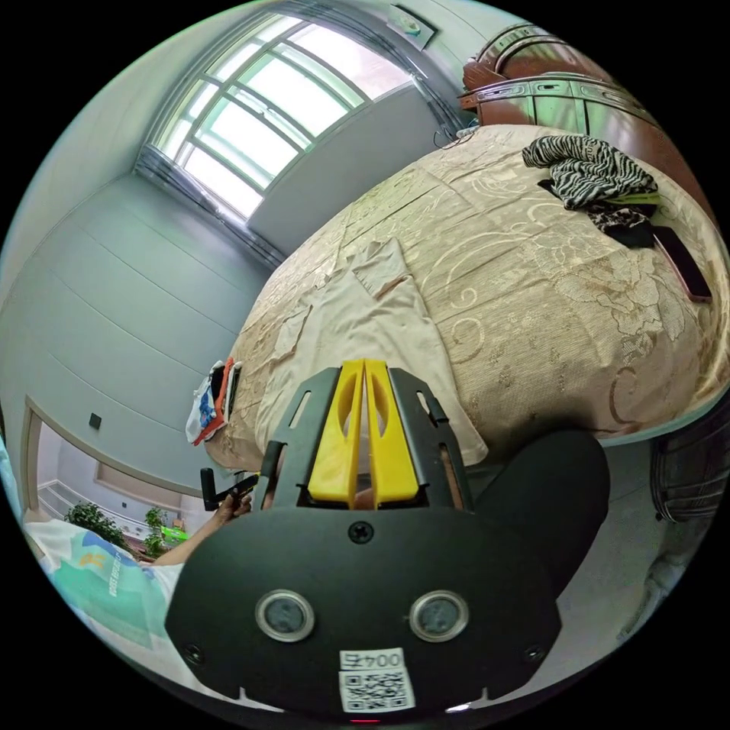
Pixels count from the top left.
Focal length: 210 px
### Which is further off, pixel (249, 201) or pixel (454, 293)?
Pixel (249, 201)

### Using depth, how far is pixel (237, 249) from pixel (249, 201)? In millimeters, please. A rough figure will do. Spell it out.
Six hundred eighty-seven millimetres

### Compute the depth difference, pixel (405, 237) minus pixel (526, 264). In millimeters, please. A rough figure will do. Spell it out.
Three hundred forty millimetres

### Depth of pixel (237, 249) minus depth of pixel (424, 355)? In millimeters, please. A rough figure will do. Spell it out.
Two thousand eighty-eight millimetres

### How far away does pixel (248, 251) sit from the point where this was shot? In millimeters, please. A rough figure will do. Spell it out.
Two thousand five hundred twenty-eight millimetres

